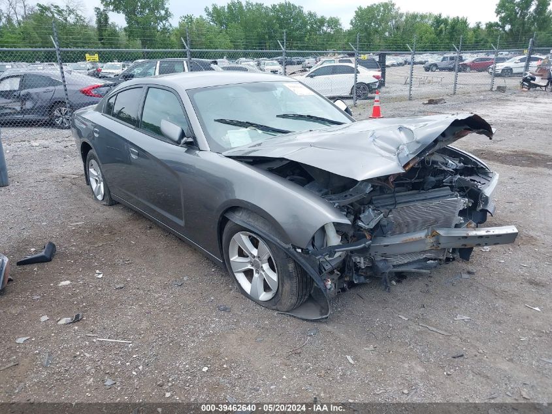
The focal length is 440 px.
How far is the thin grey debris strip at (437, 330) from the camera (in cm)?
307.4
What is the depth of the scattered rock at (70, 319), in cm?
328.1
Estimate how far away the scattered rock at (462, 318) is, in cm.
320.9
